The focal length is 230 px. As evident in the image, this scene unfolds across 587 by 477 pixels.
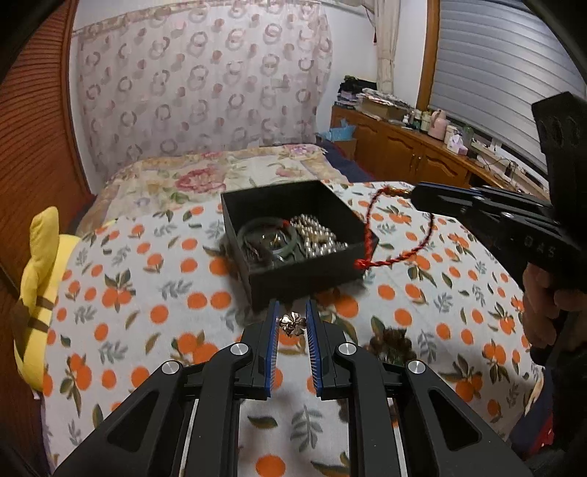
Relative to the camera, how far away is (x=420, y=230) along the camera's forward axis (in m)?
0.326

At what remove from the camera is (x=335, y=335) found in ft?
0.297

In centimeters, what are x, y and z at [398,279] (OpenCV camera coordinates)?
(12.5, 3.6, 24.5)

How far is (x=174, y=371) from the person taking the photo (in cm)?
6.2

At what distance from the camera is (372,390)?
5.7 centimetres

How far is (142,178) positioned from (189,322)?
3.620ft

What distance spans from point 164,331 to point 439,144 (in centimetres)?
169.4

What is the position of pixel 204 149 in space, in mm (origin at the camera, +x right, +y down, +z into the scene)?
(-808, -915, 1802)

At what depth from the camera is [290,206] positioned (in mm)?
290

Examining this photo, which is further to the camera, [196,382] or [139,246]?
[139,246]

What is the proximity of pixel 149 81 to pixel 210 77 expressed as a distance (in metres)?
0.535

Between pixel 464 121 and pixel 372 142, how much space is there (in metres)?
0.841

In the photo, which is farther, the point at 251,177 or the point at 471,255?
the point at 251,177

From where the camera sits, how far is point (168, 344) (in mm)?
166

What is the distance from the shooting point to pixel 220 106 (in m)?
1.595

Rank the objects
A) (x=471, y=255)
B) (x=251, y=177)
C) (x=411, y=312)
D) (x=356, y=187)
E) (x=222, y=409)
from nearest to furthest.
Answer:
1. (x=222, y=409)
2. (x=411, y=312)
3. (x=471, y=255)
4. (x=356, y=187)
5. (x=251, y=177)

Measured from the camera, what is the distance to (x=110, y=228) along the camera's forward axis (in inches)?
10.57

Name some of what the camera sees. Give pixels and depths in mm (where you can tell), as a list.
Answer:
- cluttered wooden sideboard (422, 154): 1245 mm
- small metal flower charm (292, 326): 124 mm
- black box (305, 277): 195 mm
- brown wooden bead bracelet (393, 341)
- orange-print bedspread (154, 312): 187 mm
- green bangle (270, 239)
